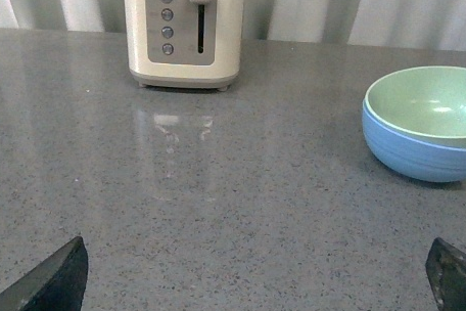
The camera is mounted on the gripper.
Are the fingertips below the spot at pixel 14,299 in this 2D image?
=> no
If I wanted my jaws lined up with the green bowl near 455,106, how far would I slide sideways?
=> right: 24.3 cm
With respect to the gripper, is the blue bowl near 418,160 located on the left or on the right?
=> right
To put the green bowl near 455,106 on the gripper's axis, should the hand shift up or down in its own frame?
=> down
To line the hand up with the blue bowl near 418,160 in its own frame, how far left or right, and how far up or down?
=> right: 16.6 cm, down: 10.0 cm
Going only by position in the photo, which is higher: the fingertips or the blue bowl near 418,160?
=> the blue bowl near 418,160
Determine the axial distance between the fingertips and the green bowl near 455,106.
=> 32.1 cm
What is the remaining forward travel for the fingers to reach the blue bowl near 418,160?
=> 22.8 cm
